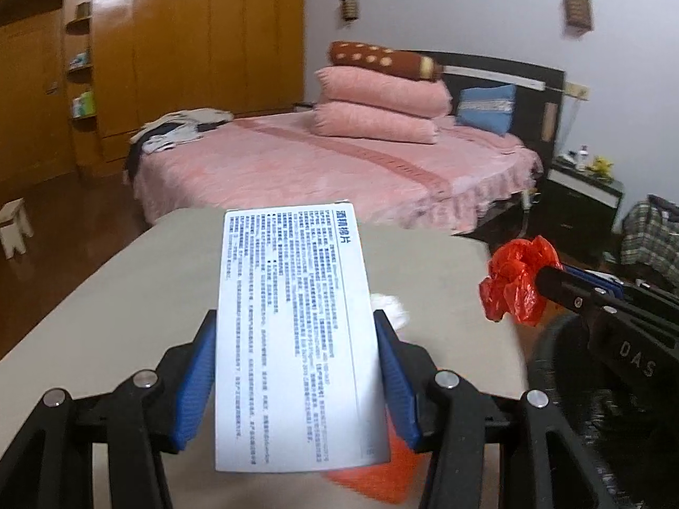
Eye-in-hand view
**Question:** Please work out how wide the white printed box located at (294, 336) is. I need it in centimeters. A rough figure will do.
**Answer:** 5

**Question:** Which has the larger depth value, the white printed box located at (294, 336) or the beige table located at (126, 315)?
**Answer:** beige table

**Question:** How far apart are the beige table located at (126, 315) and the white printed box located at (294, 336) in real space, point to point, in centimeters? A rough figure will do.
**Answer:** 33

